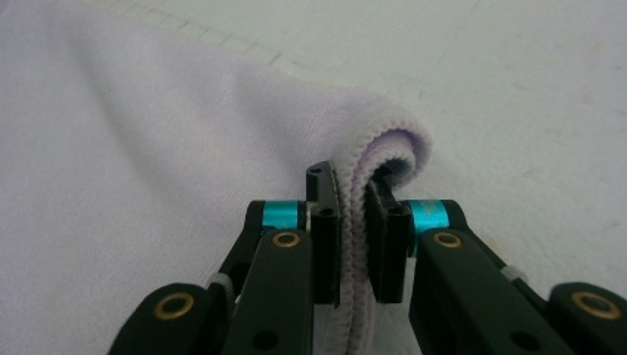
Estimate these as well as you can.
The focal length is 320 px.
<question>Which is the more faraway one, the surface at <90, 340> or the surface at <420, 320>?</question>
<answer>Farther: the surface at <90, 340></answer>
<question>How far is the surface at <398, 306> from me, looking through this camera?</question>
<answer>Around 8.1 cm.</answer>
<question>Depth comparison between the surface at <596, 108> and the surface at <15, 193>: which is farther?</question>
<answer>The surface at <15, 193>.</answer>
